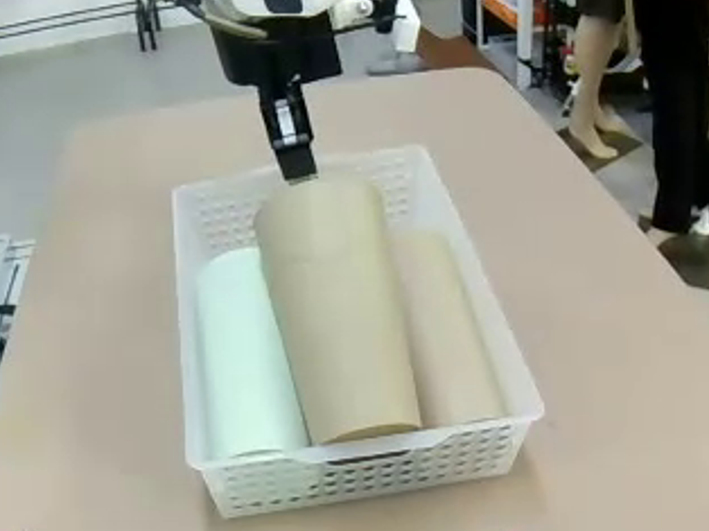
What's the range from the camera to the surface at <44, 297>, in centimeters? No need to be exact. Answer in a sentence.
The estimated depth of the surface at <44, 297> from the camera is 72 cm.
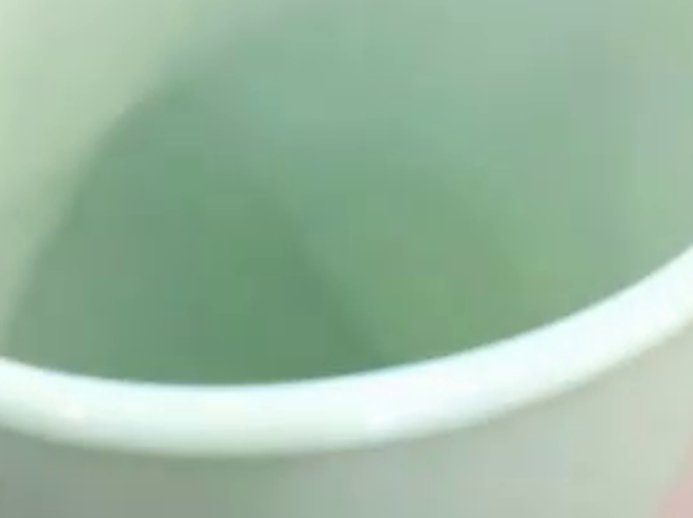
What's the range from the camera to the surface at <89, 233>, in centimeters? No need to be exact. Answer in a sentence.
The estimated depth of the surface at <89, 233> from the camera is 12 cm.
